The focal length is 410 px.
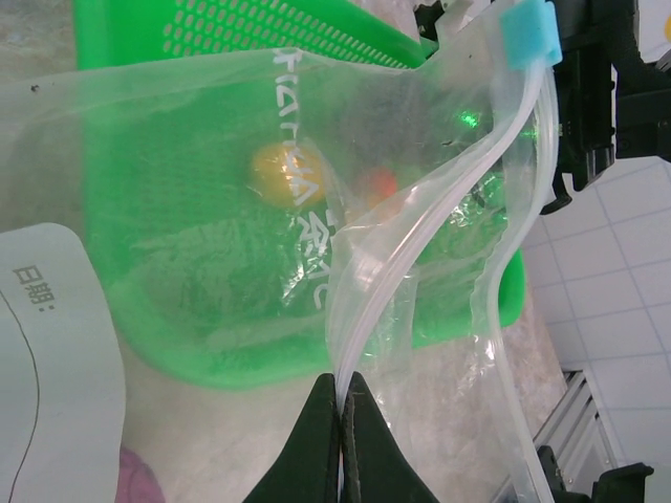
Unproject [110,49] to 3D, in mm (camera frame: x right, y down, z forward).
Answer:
(-101, -92, 184)

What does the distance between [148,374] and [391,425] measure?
20.0cm

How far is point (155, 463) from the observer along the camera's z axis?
0.232 metres

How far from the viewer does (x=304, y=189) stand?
297 mm

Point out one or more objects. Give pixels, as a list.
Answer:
- zip-top bag (189, 105)

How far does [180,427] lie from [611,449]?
718mm

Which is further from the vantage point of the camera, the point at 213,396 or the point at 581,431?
the point at 581,431

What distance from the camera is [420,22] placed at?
0.318 m

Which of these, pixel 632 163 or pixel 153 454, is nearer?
pixel 153 454

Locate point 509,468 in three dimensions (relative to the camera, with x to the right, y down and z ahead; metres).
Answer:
(0.200, 0.247, 0.466)

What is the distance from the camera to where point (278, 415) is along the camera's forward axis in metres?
0.291

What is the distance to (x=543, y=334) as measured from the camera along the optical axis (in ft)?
2.037

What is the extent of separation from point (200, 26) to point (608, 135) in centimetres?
27.0

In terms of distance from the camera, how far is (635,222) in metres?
0.597

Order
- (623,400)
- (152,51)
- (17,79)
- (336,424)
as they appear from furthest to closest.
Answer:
(623,400) > (152,51) > (17,79) > (336,424)

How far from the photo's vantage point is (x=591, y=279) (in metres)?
0.649

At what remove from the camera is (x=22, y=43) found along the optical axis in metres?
0.247

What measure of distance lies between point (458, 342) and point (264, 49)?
0.355 m
